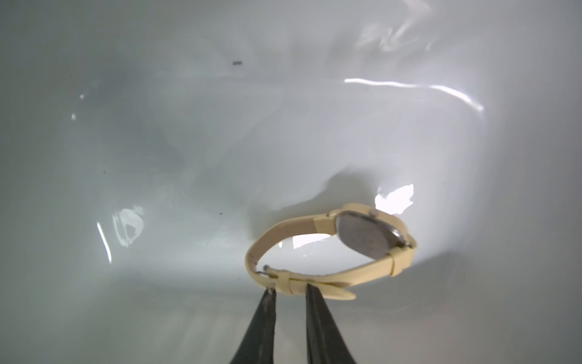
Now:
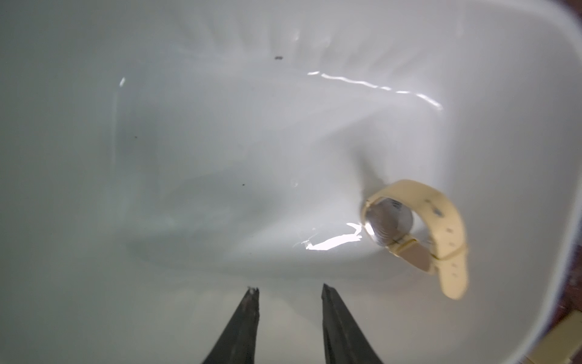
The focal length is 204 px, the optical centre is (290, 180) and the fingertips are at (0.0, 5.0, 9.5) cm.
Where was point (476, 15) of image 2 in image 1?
out of view
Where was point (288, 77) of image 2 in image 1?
[253, 87]
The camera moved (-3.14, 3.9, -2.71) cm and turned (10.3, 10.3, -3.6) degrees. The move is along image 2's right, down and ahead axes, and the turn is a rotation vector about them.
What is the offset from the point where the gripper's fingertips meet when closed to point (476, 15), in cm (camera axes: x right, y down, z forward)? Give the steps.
Match in image 1: out of view, so can't triangulate
Depth by eye ≈ 8.1 cm
Right of the camera ≈ 7.4 cm
Down from the camera ≈ -6.2 cm
From the fingertips = (right, down, depth) - fingertips = (7.4, -6.2, 8.1) - (0.0, 5.0, 9.5) = (7.4, -11.2, -1.4) cm
If I closed now, would that point be between the fingertips? no
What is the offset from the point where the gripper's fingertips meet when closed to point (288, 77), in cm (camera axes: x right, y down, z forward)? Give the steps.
Match in image 1: (253, 87)
Lens distortion: small
Corrected for the turn = (253, 87) rotated by (-10.3, -10.3, 3.6) degrees = (222, 122)
Shift in x = 222 - 288 = -66 px
Pixels from centre = 222 - 290 = -68 px
Depth = (focal length * move right - pixels from centre * move ahead) / shift = (204 * (-3.14) - (-68) * (-2.71)) / (-66) = (-640.56 - 184.28) / (-66) = -824.84 / (-66) = 12.5 cm
Right of the camera ≈ -0.1 cm
Down from the camera ≈ -5.9 cm
From the fingertips = (right, down, depth) - fingertips = (-0.1, -5.9, 12.5) - (0.0, 5.0, 9.5) = (-0.1, -10.9, 3.0) cm
If I closed now, would that point be between the fingertips? no
